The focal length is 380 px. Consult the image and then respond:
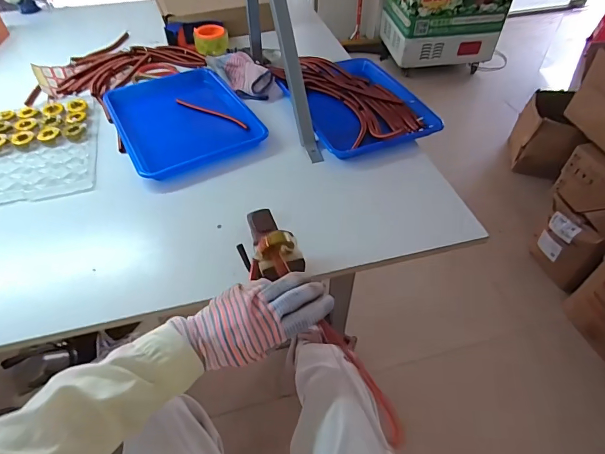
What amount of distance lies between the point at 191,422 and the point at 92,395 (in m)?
0.363

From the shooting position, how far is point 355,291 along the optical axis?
142.1 centimetres

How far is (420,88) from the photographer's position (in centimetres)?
238.4

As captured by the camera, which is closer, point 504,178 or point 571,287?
point 571,287

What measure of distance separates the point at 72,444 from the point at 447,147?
2721 millimetres

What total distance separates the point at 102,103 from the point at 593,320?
58.53 inches

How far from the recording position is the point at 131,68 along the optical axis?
2.996 ft

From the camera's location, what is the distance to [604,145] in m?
1.409

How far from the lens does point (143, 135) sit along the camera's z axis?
0.731m

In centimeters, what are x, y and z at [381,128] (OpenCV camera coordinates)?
(15.5, -19.3, 74.2)

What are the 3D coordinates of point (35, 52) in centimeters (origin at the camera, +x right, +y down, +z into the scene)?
(-74.6, -48.8, 105.8)

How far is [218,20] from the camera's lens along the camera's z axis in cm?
98.2

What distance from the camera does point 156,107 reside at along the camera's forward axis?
797mm

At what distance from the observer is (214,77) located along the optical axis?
2.825ft

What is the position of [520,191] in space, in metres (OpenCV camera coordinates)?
(0.930, -0.153, 1.614)

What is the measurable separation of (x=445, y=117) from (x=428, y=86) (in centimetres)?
25.5

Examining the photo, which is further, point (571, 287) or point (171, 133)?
point (571, 287)

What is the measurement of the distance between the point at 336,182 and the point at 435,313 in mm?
859

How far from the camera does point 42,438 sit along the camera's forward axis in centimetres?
28.1

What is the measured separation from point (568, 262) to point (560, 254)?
3.7 cm

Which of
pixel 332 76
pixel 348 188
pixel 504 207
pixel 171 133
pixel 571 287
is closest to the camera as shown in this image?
pixel 348 188

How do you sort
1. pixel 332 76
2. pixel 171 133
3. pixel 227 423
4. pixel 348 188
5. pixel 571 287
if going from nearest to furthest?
pixel 348 188 < pixel 171 133 < pixel 332 76 < pixel 227 423 < pixel 571 287

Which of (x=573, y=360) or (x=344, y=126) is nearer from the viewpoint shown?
(x=344, y=126)
